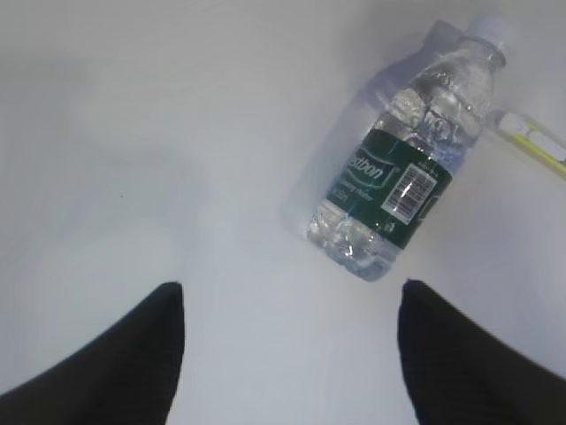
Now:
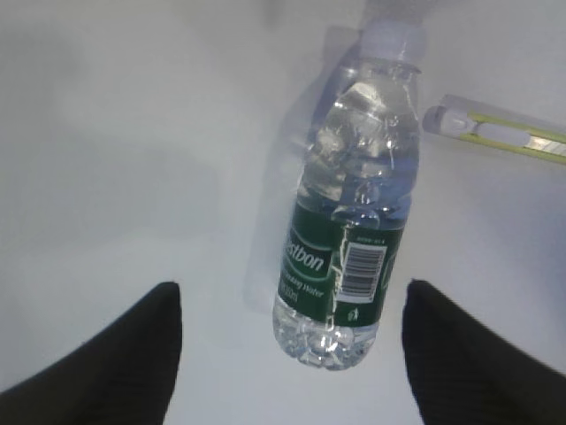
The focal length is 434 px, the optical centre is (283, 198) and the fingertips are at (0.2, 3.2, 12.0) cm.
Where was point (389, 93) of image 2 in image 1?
[480, 68]
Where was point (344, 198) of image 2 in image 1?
[419, 128]
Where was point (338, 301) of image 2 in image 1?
[382, 209]
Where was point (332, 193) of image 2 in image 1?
[410, 122]
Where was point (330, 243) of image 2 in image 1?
[395, 159]
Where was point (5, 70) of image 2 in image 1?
out of view
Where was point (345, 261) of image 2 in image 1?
[401, 178]
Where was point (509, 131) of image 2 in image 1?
[554, 145]
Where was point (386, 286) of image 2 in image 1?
[420, 220]
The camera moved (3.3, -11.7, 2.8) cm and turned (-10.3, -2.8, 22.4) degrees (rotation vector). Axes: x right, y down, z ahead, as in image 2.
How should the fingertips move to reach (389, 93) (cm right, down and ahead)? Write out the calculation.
In image 1: (480, 68)
Lens distortion: small
Corrected for the turn = (480, 68) rotated by (10.3, 2.8, -22.4) degrees = (437, -105)
Shift in y = -105 − 93 = -198 px
Pixels from centre = -105 − 198 = -303 px
Depth = (focal length × move down − pixels from centre × move ahead) / shift = (434 × (-11.7) − (-303) × 2.8) / (-198) = (-5077.8 − (-848.4)) / (-198) = -4229.4 / (-198) = 21.4 cm
Right of the camera = (x − centre x) × depth / focal length = (389 − 283) × 21.4 / 434 = 5.2 cm
Down from the camera = (y − centre y) × depth / focal length = (93 − 198) × 21.4 / 434 = -5.2 cm
Offset = (right, down, depth) − fingertips = (5.2, -5.2, 21.4) − (0.2, 3.2, 12.0) = (5.0, -8.4, 9.4) cm
If I closed now, would that point be between the fingertips? no
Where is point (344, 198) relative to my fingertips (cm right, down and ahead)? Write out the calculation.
In image 1: (419, 128)
Lens distortion: small
Corrected for the turn = (419, 128) rotated by (10.3, 2.8, -22.4) degrees = (395, -11)
Shift in y = -11 − 198 = -209 px
Pixels from centre = -11 − 198 = -209 px
Depth = (focal length × move down − pixels from centre × move ahead) / shift = (434 × (-11.7) − (-209) × 2.8) / (-209) = (-5077.8 − (-585.2)) / (-209) = -4492.6 / (-209) = 21.5 cm
Right of the camera = (x − centre x) × depth / focal length = (344 − 283) × 21.5 / 434 = 3.0 cm
Down from the camera = (y − centre y) × depth / focal length = (198 − 198) × 21.5 / 434 = 0.0 cm
Offset = (right, down, depth) − fingertips = (3.0, 0.0, 21.5) − (0.2, 3.2, 12.0) = (2.8, -3.2, 9.5) cm
If I closed now, would that point be between the fingertips? no
